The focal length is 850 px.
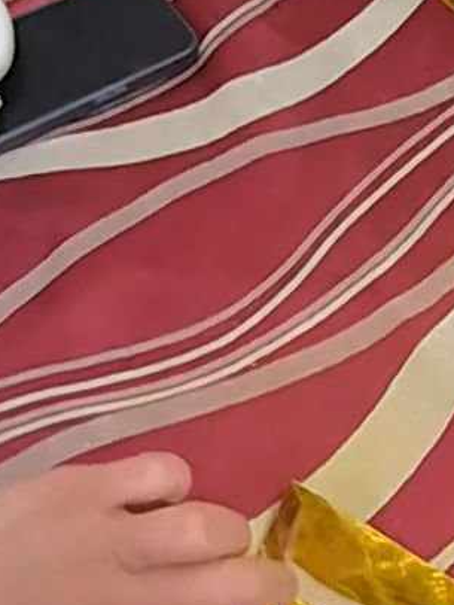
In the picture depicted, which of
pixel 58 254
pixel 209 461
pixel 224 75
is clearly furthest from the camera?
pixel 224 75

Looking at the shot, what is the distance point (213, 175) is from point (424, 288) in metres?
0.116

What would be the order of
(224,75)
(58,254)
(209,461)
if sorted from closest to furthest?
1. (209,461)
2. (58,254)
3. (224,75)

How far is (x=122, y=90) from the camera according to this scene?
426 mm

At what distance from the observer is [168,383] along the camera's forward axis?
0.363 m

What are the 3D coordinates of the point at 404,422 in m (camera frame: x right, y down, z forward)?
(0.073, 0.049, 0.350)

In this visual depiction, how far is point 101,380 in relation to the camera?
1.195ft

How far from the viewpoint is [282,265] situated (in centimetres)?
38.5

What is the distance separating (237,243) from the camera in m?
0.390

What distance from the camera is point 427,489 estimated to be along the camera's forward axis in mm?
338

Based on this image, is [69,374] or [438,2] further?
[438,2]

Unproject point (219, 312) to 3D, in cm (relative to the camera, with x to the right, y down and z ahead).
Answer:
(-0.3, 0.4, 37.7)

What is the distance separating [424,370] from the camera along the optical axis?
358 mm

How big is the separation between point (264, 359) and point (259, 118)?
131 millimetres

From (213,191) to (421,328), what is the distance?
11.8 cm

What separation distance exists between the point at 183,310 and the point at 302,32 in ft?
0.586

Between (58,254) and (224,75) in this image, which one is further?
(224,75)

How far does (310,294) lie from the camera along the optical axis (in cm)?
37.9

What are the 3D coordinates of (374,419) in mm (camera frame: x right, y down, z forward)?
(61, 47, 352)

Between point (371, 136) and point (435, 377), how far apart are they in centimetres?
13.2

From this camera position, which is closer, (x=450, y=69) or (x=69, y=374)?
(x=69, y=374)

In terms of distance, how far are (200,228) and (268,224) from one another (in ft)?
0.104

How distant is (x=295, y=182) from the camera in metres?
0.407
